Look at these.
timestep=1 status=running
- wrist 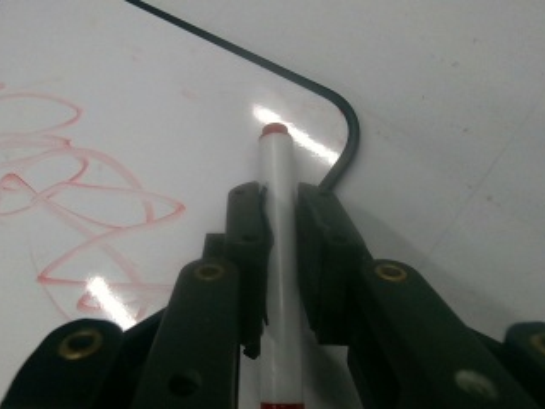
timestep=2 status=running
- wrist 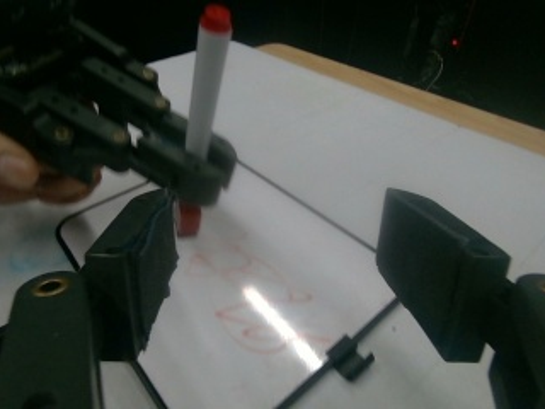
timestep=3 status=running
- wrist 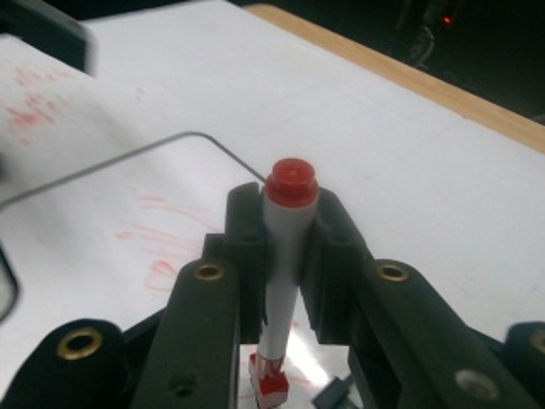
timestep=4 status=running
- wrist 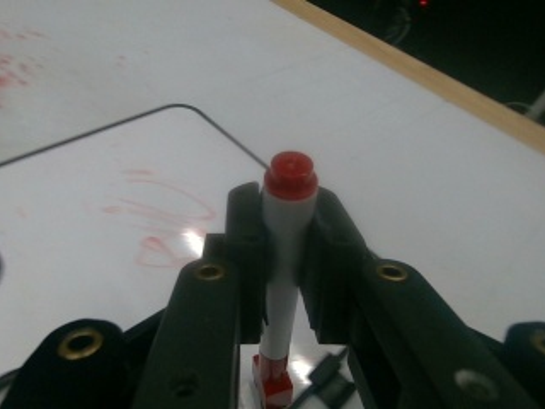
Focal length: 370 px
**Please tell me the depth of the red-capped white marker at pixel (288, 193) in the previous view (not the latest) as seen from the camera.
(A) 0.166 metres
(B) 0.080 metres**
(B) 0.080 metres

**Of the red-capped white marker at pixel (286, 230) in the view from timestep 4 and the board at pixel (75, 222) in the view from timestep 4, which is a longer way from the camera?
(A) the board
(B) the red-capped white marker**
(A) the board

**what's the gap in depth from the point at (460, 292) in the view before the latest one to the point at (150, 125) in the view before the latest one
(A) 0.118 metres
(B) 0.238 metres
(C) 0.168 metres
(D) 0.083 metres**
(D) 0.083 metres

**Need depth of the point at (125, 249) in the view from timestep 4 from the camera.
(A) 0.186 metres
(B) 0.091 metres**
(A) 0.186 metres

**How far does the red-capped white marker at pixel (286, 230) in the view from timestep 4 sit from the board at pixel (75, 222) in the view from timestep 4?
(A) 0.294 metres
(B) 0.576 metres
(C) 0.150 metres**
(C) 0.150 metres

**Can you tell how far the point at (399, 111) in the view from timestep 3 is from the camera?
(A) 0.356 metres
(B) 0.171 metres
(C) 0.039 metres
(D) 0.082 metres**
(A) 0.356 metres

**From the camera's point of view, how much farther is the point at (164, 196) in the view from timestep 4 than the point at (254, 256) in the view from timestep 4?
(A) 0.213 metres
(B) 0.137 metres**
(B) 0.137 metres

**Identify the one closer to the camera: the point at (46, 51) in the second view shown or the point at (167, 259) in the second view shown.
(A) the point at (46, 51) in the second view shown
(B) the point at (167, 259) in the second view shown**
(B) the point at (167, 259) in the second view shown

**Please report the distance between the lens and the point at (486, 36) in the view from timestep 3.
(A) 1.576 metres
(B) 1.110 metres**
(A) 1.576 metres

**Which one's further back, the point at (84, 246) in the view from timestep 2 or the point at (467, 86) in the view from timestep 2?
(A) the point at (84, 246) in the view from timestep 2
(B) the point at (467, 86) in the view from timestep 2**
(B) the point at (467, 86) in the view from timestep 2

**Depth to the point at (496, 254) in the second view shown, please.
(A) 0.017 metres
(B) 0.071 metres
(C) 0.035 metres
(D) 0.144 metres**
(B) 0.071 metres

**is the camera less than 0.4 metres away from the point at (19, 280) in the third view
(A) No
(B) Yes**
(B) Yes

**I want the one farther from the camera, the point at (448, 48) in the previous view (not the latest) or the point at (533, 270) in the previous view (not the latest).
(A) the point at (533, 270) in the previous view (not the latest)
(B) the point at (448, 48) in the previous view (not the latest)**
(B) the point at (448, 48) in the previous view (not the latest)

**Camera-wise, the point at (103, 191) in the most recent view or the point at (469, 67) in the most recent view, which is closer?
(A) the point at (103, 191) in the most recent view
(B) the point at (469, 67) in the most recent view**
(A) the point at (103, 191) in the most recent view

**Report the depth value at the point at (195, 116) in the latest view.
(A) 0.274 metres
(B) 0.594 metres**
(A) 0.274 metres

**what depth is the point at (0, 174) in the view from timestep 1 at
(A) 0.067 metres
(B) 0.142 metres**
(B) 0.142 metres

